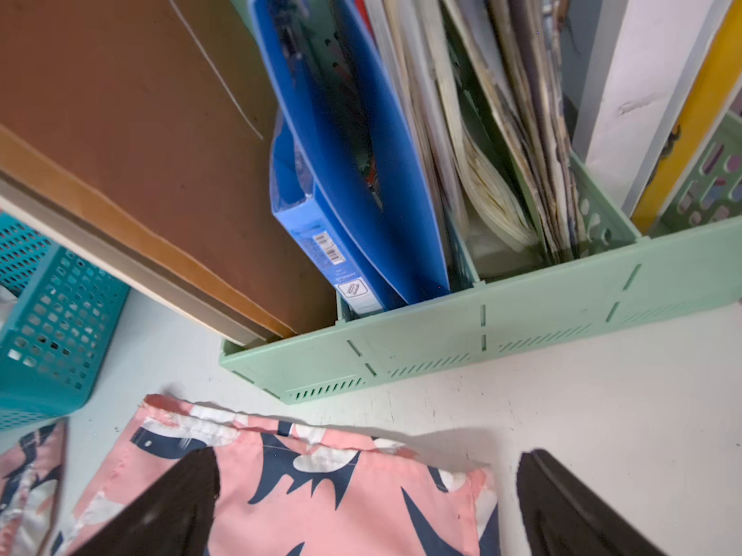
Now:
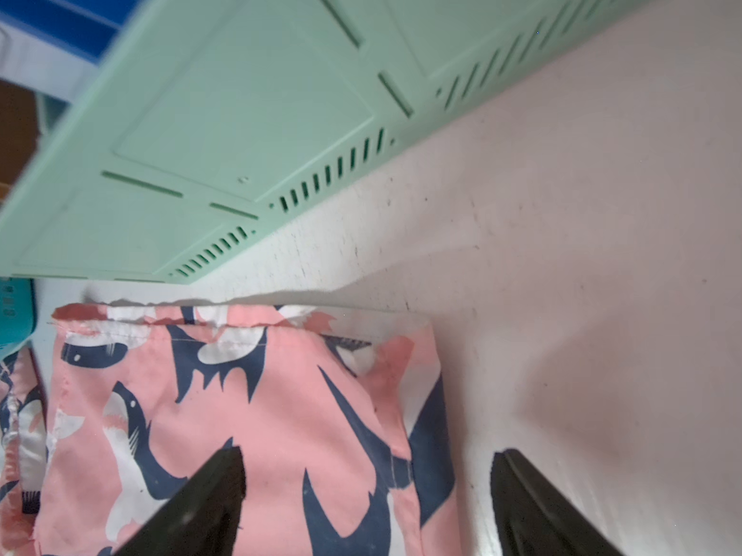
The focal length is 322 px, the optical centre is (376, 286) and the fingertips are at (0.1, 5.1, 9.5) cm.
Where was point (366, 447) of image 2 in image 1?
out of view
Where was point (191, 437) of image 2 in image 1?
[257, 540]
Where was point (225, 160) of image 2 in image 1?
[395, 347]
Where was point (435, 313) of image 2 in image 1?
[486, 465]
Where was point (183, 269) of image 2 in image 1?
[301, 394]
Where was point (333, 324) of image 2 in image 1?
[417, 458]
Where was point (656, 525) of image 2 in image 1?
out of view
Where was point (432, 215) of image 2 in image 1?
[486, 403]
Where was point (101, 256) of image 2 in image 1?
[271, 372]
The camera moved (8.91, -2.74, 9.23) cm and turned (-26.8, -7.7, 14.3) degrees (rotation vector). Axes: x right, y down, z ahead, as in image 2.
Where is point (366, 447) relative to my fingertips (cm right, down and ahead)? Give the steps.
In image 1: out of view, so can't triangulate
Depth by eye ≈ 13.3 cm
Right of the camera ≈ -0.4 cm
Down from the camera ≈ 6.2 cm
Offset = (right, down, depth) − fingertips = (-0.4, 6.2, 13.3) − (0.1, 5.1, 9.5) = (-0.5, 1.1, 3.8) cm
If I closed now, would that point be between the fingertips? no
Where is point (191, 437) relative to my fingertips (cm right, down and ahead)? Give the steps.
In image 1: (257, 540)
Lens distortion: small
Corrected for the turn = (257, 540) rotated by (26.8, 7.7, -14.3) degrees = (358, 360)
Parallax in x = 358 − 191 = 167 px
Pixels from centre = 358 − 376 = -18 px
Depth = (focal length × move right − pixels from centre × move ahead) / parallax = (322 × 8.91 − (-18) × 9.23) / 167 = (2869.02 − (-166.14)) / 167 = 3035.16 / 167 = 18.2 cm
Right of the camera ≈ -10.4 cm
Down from the camera ≈ 8.0 cm
Offset = (right, down, depth) − fingertips = (-10.4, 8.0, 18.2) − (0.1, 5.1, 9.5) = (-10.5, 2.9, 8.7) cm
If I closed now, would that point be between the fingertips? no
